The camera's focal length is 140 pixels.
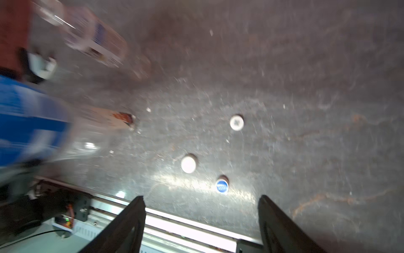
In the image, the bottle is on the left.
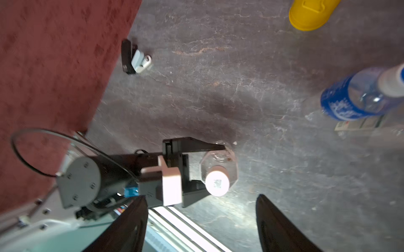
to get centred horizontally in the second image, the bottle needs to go left.
